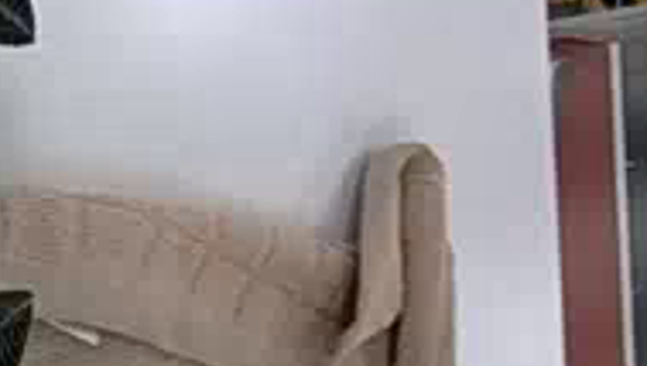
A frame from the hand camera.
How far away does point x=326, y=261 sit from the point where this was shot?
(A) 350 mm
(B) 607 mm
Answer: (A)
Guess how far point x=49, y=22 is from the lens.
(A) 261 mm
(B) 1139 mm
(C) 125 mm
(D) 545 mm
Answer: (A)
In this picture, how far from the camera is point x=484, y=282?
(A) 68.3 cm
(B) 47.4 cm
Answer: (B)
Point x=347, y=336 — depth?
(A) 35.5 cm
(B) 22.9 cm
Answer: (A)
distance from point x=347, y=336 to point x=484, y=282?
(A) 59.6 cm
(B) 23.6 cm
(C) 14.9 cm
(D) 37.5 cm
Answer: (C)
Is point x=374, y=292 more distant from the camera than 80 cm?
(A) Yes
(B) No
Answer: (B)
